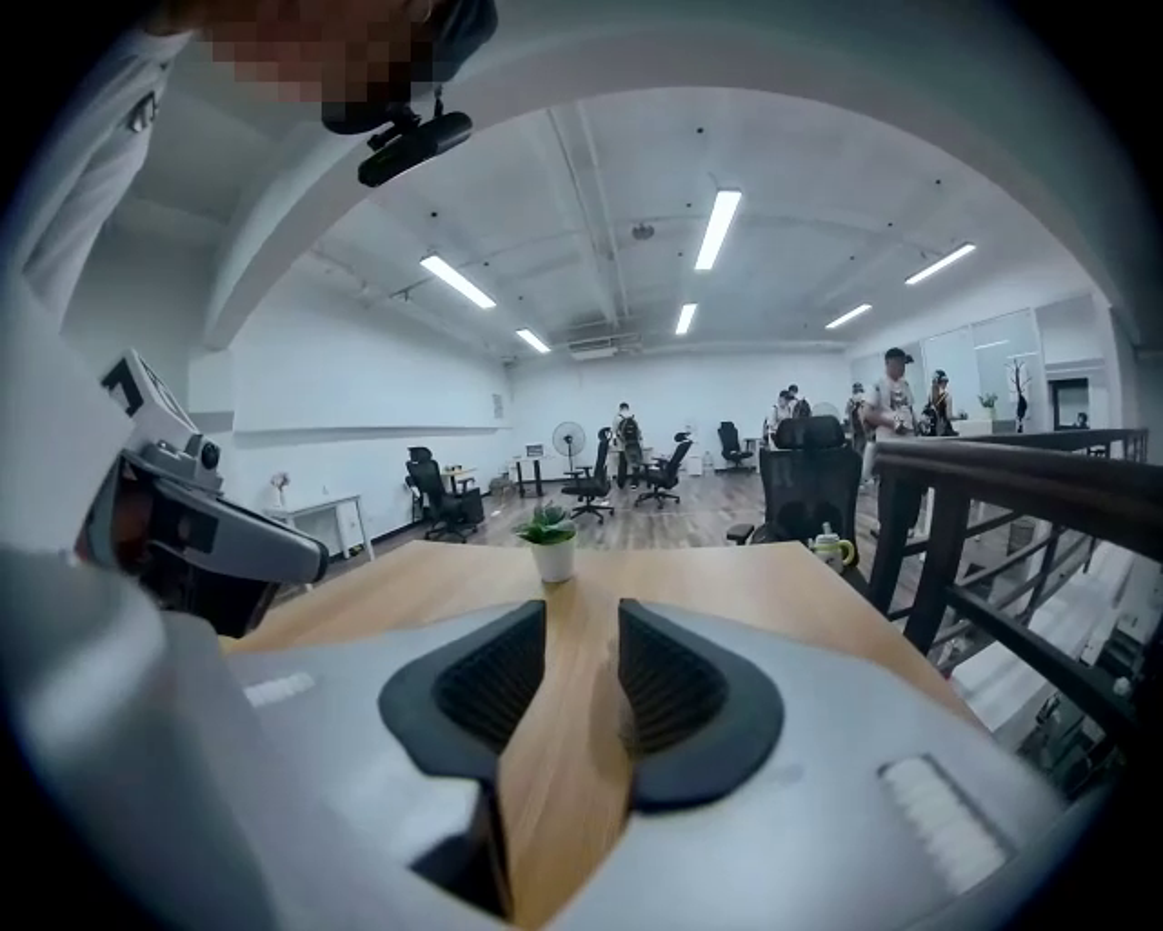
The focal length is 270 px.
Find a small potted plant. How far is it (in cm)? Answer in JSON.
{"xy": [551, 531], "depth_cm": 52.3}
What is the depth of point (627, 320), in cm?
515.4
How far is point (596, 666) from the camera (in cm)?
32.4
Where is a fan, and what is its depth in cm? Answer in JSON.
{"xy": [567, 437], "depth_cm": 569.9}
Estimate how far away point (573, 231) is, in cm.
225.5
